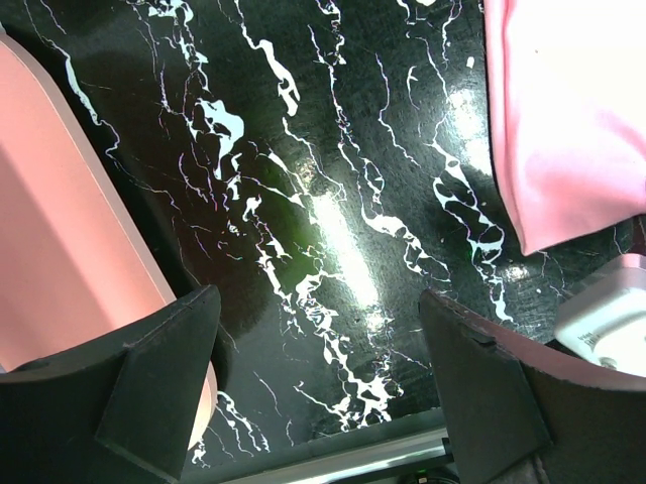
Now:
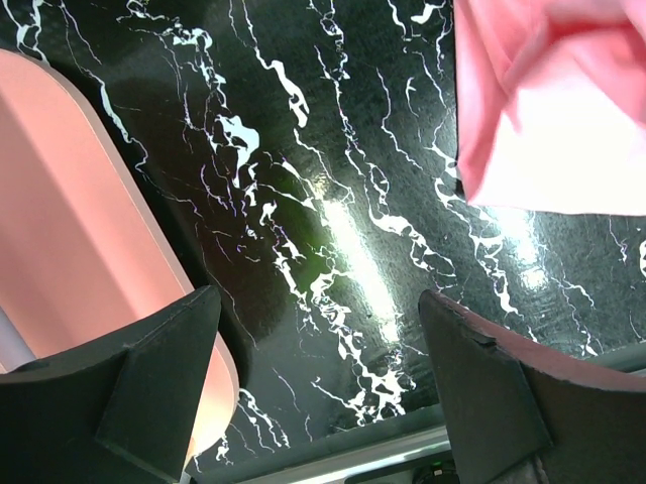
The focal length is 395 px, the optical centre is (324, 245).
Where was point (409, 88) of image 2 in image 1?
[410, 77]
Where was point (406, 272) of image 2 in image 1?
[398, 276]
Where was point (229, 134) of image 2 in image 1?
[211, 120]
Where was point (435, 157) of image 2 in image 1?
[435, 155]
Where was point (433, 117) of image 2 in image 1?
[435, 111]
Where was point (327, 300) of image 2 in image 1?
[313, 303]
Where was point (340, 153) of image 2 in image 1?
[332, 146]
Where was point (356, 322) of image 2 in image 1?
[344, 326]
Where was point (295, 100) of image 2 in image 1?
[284, 85]
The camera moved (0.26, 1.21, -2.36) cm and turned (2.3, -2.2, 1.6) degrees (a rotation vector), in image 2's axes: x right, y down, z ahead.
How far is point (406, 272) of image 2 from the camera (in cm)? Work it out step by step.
In image 1: (398, 276)
Lens distortion: small
Corrected for the turn = (398, 276) rotated by (-2.3, 2.2, -1.6) degrees = (415, 290)
Parallax in y = 290 - 272 = 18 px
Pixels from centre = 290 - 245 = 45 px
Depth = (focal length * move down - pixels from centre * move ahead) / parallax = (395 * 1.21 - 45 * (-2.36)) / 18 = (477.95 - (-106.2)) / 18 = 584.15 / 18 = 32.5 cm
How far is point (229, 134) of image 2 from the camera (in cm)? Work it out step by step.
In image 1: (211, 120)
Lens distortion: small
Corrected for the turn = (211, 120) rotated by (-2.3, 2.2, -1.6) degrees = (225, 141)
Parallax in y = 141 - 134 = 7 px, too small to triangulate
Depth ~ 31.5 cm
